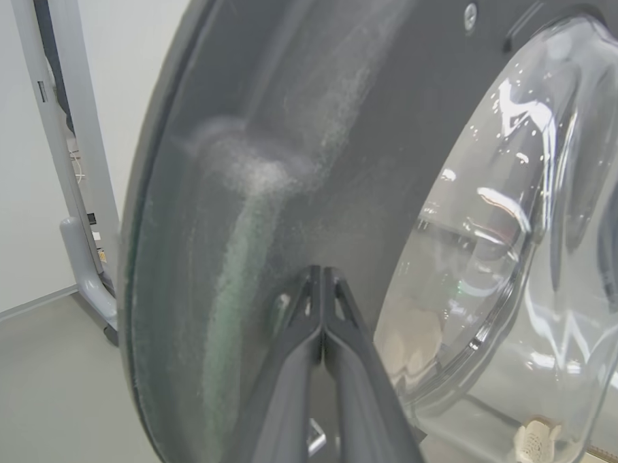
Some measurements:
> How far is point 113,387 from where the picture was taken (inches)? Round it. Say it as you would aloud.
twenty-three inches
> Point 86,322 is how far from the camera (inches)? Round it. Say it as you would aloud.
twenty-seven inches
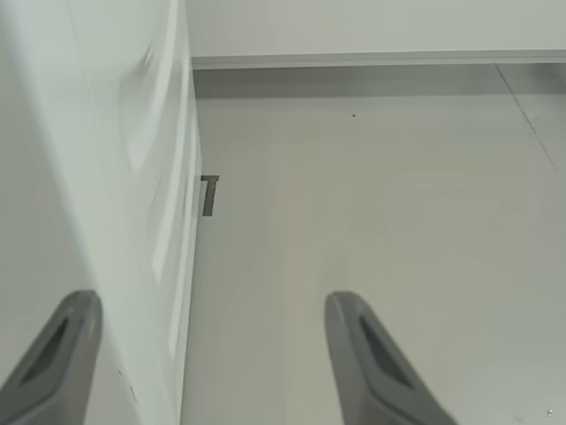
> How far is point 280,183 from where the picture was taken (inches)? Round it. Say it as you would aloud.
twenty-eight inches
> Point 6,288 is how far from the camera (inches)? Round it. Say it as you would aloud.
nine inches
